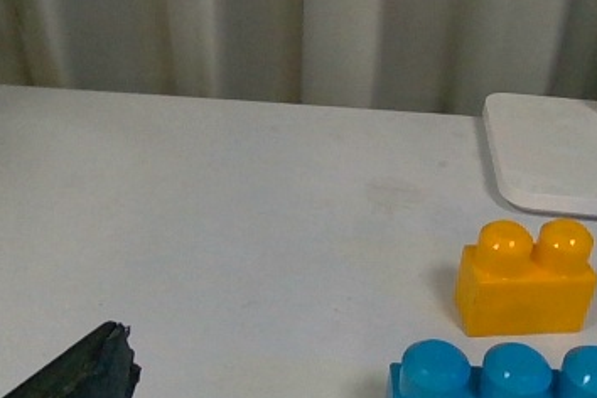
The forward offset of the yellow block from the gripper's fingertips along the gripper's axis is 20 cm.
The lateral correction needed for the yellow block is to the right.
